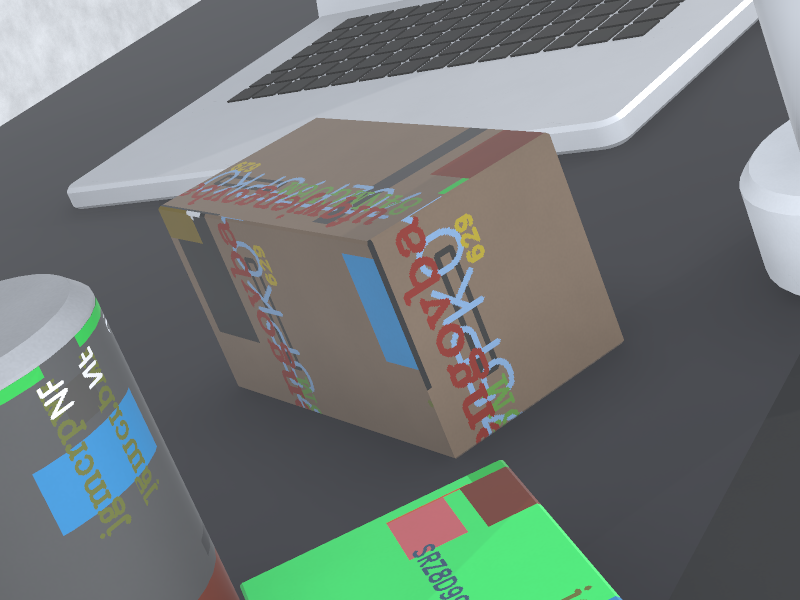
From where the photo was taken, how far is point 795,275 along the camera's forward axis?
1.704 feet

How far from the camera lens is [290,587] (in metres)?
0.425

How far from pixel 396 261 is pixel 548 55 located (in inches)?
13.40

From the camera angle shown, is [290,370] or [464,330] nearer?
[464,330]

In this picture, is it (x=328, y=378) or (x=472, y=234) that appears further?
(x=328, y=378)

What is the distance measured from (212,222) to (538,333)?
0.114 meters

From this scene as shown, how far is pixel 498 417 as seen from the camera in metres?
0.525

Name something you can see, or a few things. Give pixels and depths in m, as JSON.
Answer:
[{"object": "box", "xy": [398, 275], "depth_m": 0.500}]

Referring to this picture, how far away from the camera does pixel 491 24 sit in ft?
2.962

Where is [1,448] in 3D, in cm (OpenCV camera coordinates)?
(-8.5, 3.2, 38.9)

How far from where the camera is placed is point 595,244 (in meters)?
0.627

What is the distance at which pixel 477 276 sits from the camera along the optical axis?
20.27 inches

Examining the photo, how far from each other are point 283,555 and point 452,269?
93 mm

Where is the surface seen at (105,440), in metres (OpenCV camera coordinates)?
(-0.066, 0.031, 0.405)

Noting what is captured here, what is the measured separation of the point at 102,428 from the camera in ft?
1.328

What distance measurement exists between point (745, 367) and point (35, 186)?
1.935 ft

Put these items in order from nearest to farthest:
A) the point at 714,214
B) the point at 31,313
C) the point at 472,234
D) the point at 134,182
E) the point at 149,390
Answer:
the point at 31,313, the point at 472,234, the point at 714,214, the point at 149,390, the point at 134,182

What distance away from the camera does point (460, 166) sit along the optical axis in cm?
52.3
